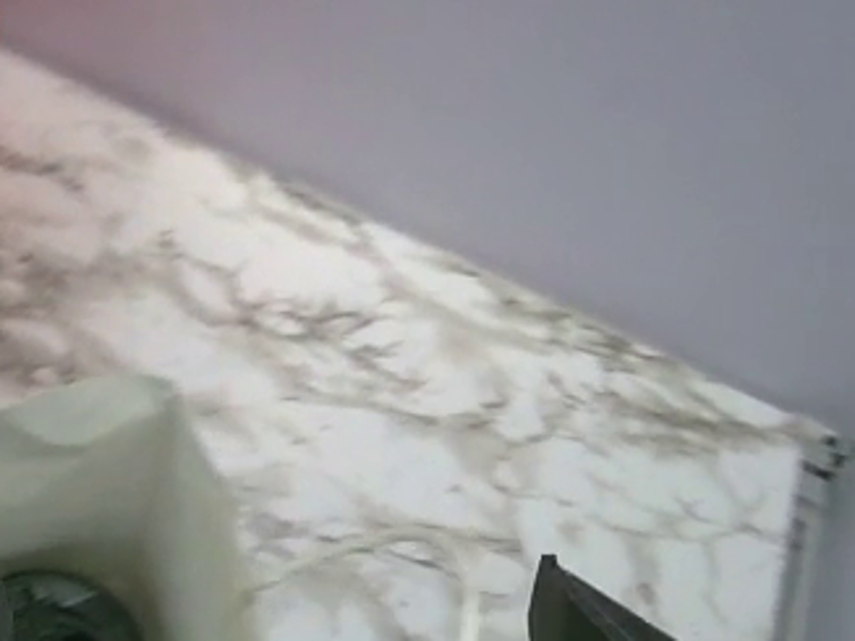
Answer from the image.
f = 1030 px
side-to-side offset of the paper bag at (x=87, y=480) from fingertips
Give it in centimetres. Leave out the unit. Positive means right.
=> -7.2
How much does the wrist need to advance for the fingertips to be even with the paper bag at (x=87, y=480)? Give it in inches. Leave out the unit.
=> 6.0
